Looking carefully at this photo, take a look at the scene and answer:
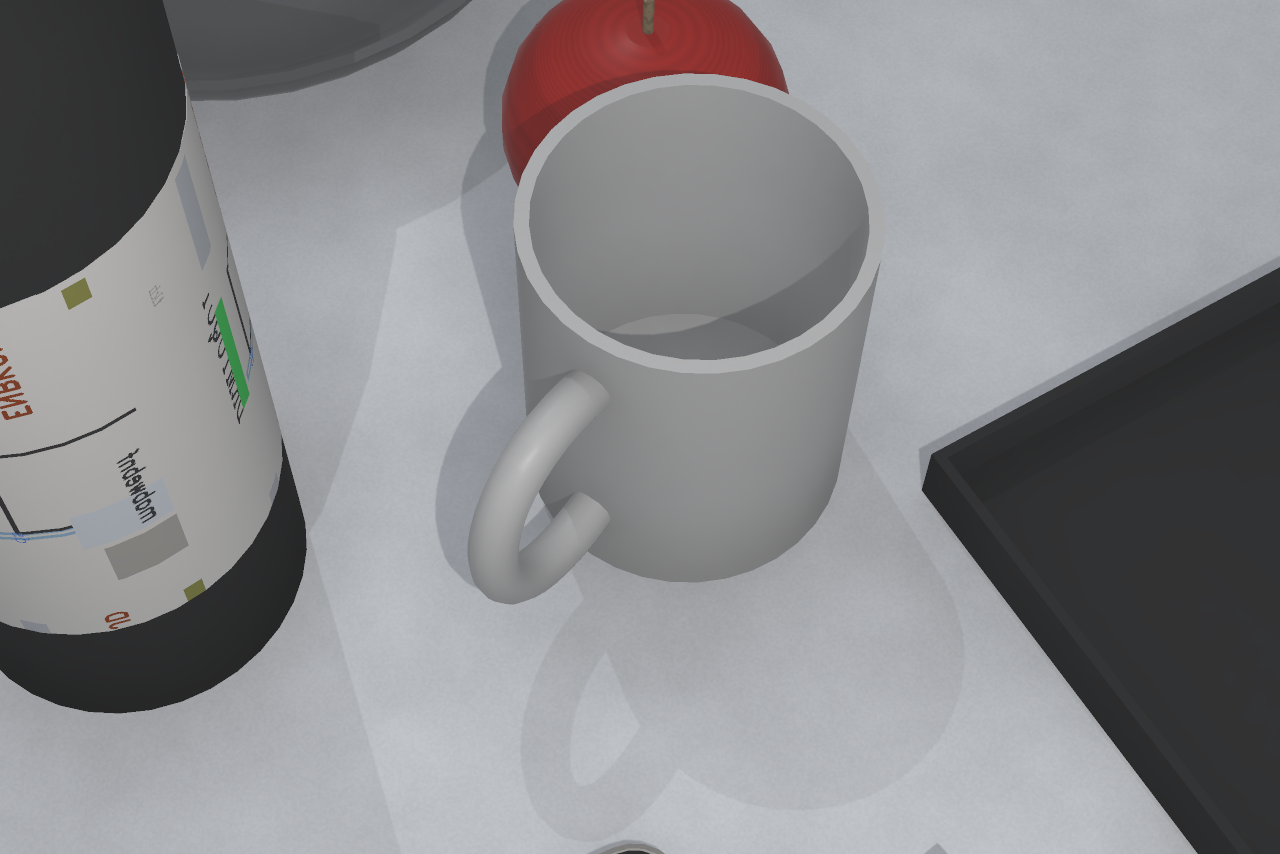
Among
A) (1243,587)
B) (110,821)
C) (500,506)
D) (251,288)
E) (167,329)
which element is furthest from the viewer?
(251,288)

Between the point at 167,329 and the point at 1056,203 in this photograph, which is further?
the point at 1056,203

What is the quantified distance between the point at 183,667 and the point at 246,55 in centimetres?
17.5

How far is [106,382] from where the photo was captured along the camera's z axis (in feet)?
1.09

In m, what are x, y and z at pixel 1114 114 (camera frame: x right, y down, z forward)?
(0.122, -0.080, 0.519)

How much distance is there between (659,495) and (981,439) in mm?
80

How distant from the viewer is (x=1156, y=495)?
45.8cm

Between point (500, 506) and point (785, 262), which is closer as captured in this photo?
point (500, 506)

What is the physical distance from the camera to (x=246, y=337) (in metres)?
0.38

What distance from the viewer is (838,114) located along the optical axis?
1.697 feet

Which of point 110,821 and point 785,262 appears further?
point 785,262

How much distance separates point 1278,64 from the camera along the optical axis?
20.78 inches

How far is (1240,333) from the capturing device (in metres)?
0.48

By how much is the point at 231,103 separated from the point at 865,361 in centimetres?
17.5

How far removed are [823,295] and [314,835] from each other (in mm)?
158

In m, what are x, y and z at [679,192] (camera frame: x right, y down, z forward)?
(0.009, -0.051, 0.440)

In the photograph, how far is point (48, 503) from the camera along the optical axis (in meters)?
0.35

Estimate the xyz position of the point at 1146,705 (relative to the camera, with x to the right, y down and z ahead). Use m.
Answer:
(0.108, 0.059, 0.432)

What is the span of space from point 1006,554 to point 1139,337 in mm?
79

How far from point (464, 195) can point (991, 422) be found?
0.14 metres

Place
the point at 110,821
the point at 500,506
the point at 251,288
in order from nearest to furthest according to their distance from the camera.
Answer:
1. the point at 500,506
2. the point at 110,821
3. the point at 251,288

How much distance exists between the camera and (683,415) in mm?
387

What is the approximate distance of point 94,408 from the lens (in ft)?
1.10
